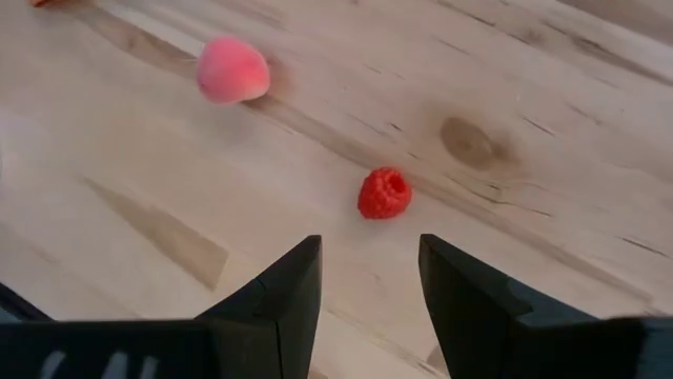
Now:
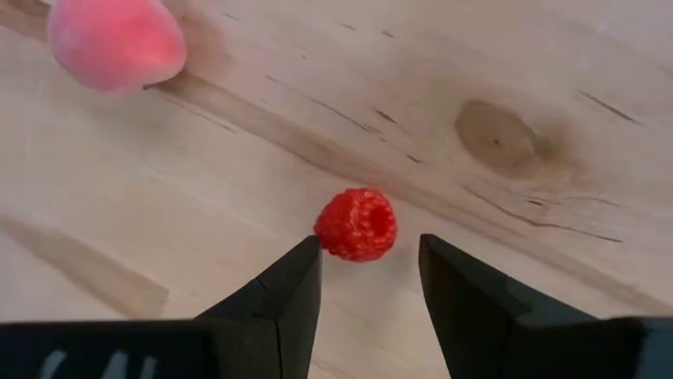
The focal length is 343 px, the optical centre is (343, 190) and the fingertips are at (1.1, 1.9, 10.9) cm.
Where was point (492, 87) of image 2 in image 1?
[463, 110]
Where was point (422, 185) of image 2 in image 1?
[418, 173]
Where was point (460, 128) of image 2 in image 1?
[443, 136]
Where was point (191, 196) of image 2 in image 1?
[259, 180]
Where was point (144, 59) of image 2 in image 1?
[248, 84]
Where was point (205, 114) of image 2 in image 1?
[275, 122]
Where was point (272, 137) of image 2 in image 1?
[319, 138]
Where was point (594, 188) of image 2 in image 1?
[531, 177]
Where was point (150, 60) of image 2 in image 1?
[251, 85]
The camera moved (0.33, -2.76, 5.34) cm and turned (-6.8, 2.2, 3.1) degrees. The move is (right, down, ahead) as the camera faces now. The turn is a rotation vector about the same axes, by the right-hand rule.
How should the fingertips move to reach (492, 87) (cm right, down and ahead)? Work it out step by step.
Same point in image 1: (463, 110)
Lens distortion: small
With the camera's turn undone = (463, 110) rotated by (6.8, -2.2, -3.1) degrees = (447, 61)
Disparity in x = 447 - 492 = -45 px
Pixels from centre = 447 - 343 = 104 px
Depth = (focal length · move right - pixels from centre · move ahead) / disparity = (343 · 0.33 - 104 · 5.34) / (-45) = (113.19 - 555.36) / (-45) = -442.17 / (-45) = 9.8 cm
Right of the camera = (x - centre x) · depth / focal length = (492 - 343) · 9.8 / 343 = 4.3 cm
Down from the camera = (y - centre y) · depth / focal length = (87 - 190) · 9.8 / 343 = -2.9 cm
From the fingertips = (right, down, depth) - fingertips = (4.3, -2.9, 9.8) - (1.1, 1.9, 10.9) = (3.2, -4.8, -1.1) cm
If I closed now, would that point be between the fingertips? no
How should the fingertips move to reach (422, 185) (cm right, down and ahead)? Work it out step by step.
Same point in image 1: (418, 173)
Lens distortion: small
With the camera's turn undone = (418, 173) rotated by (6.8, -2.2, -3.1) degrees = (403, 128)
Disparity in y = 128 - 185 = -57 px
Pixels from centre = 128 - 190 = -62 px
Depth = (focal length · move down - pixels from centre · move ahead) / disparity = (343 · (-2.76) - (-62) · 5.34) / (-57) = (-946.68 - (-331.08)) / (-57) = -615.6 / (-57) = 10.8 cm
Right of the camera = (x - centre x) · depth / focal length = (422 - 343) · 10.8 / 343 = 2.5 cm
Down from the camera = (y - centre y) · depth / focal length = (185 - 190) · 10.8 / 343 = -0.2 cm
From the fingertips = (right, down, depth) - fingertips = (2.5, -0.2, 10.8) - (1.1, 1.9, 10.9) = (1.4, -2.1, -0.1) cm
If I closed now, would that point be between the fingertips? no
